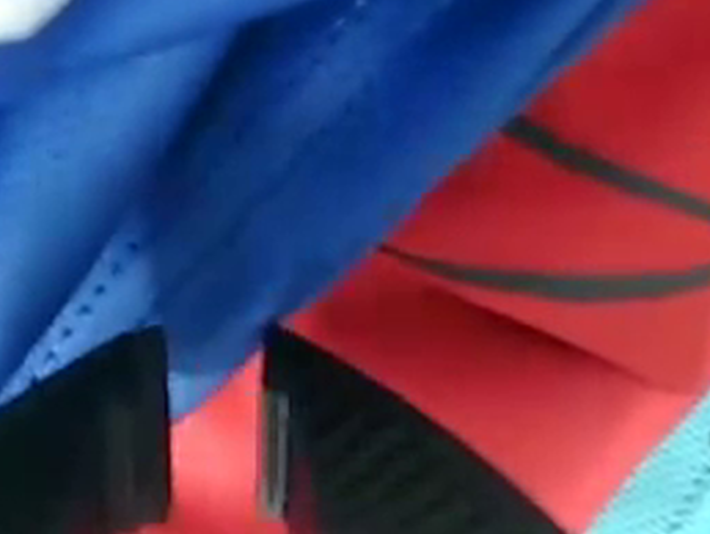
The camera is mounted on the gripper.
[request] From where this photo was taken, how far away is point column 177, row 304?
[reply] 12.3 cm
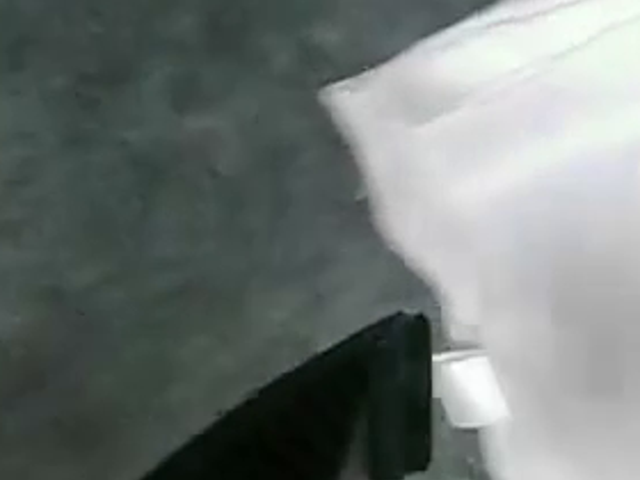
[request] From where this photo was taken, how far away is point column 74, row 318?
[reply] 20.4 cm
